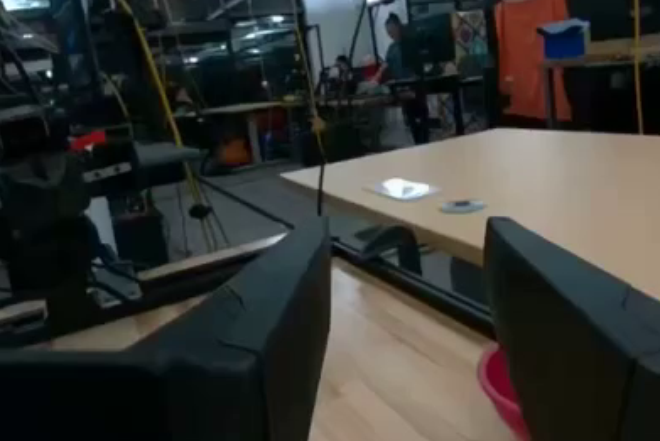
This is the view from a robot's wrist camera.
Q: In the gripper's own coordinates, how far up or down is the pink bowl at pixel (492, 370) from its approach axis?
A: Down: 226 mm.
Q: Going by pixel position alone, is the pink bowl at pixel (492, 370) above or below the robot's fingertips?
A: Below.
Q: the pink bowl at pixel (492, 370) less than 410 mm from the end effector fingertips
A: Yes.
